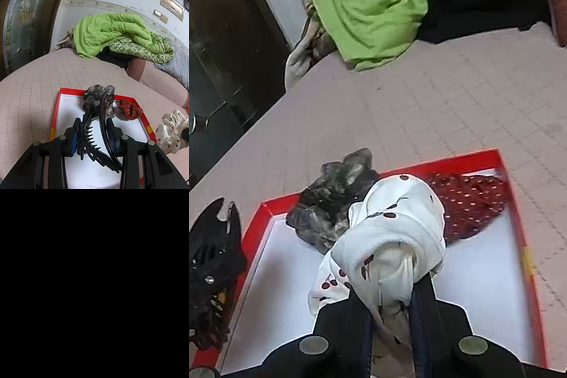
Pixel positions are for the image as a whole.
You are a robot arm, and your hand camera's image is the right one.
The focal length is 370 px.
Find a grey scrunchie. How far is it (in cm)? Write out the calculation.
Position in the image: (332, 189)
Opposite edges: (303, 241), (367, 148)
Span in pixels = sqrt((367 - 303)^2 + (241 - 148)^2) = 113 px
True span ≈ 10.1 cm
Distance from the camera = focal length * true span / span in pixels = 370 * 10.1 / 113 = 33.1 cm
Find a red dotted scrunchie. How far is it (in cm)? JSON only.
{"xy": [473, 204], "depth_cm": 28.3}
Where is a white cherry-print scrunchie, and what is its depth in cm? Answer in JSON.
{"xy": [392, 237], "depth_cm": 10.6}
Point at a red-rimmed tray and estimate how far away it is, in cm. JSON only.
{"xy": [516, 208], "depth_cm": 26.9}
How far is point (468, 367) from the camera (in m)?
0.070
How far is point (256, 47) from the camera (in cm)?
108.1
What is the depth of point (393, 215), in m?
0.121
